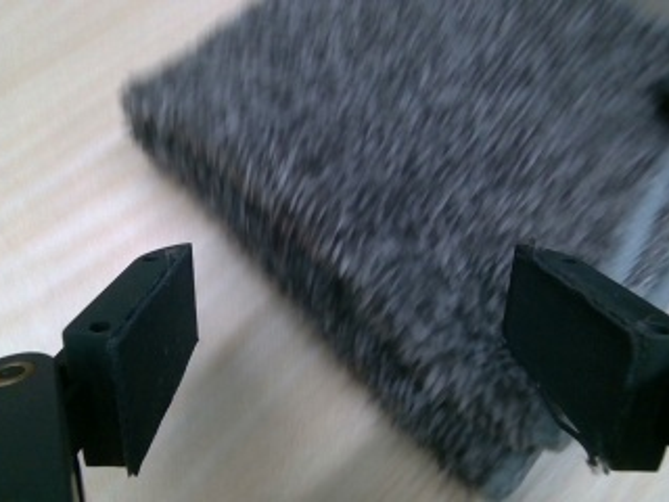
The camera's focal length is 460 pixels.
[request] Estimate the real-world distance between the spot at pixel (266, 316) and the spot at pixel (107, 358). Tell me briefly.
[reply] Estimated: 2.3 inches.
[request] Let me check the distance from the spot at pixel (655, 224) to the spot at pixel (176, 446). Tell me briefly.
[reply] approx 4.7 inches
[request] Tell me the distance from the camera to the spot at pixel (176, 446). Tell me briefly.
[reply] It's roughly 4.1 inches from the lens.
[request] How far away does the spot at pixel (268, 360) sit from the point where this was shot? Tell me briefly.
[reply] About 4.5 inches from the camera.
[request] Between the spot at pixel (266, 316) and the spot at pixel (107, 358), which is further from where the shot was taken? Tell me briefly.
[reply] That would be the spot at pixel (266, 316).
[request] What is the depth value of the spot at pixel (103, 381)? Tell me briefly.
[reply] Estimated at 2.4 inches.
